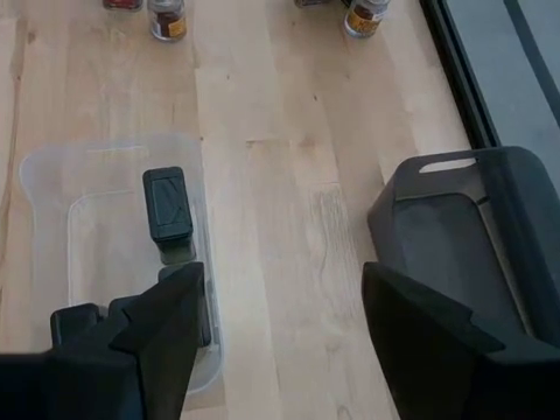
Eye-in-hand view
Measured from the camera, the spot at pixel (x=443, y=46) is 472 mm away.
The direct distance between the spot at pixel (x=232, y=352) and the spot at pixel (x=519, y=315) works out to 276 mm.
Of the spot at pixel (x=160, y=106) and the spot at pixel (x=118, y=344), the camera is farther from the spot at pixel (x=160, y=106).
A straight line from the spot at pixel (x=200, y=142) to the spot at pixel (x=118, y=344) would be 351 mm long.
